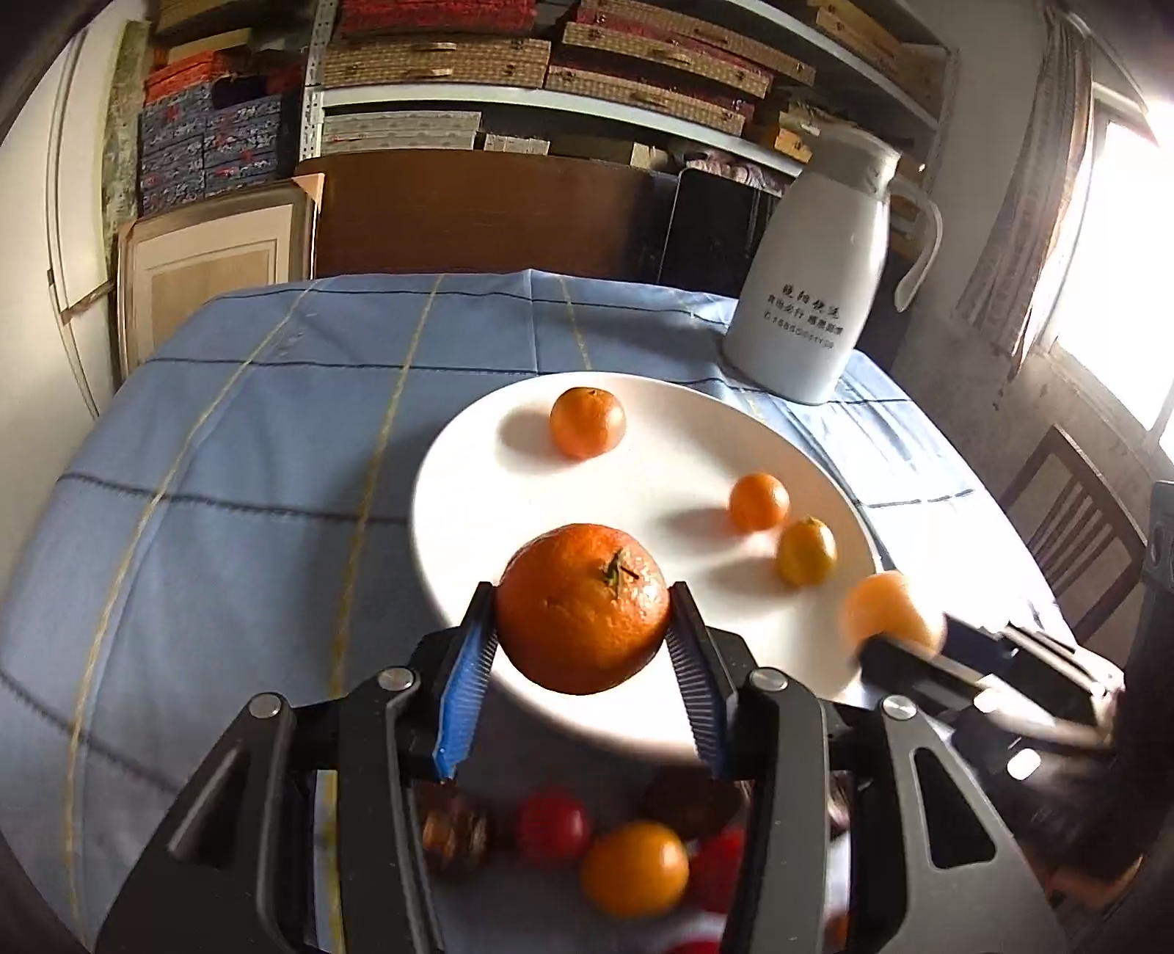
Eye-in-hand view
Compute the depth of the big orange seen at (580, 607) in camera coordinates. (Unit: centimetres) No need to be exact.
around 10 cm

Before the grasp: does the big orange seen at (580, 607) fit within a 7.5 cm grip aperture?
yes

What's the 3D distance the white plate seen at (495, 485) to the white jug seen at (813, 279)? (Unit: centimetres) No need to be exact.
around 35 cm

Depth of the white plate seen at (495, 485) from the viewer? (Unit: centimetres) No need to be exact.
around 25 cm

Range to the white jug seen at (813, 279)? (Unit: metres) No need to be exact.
around 0.36 m

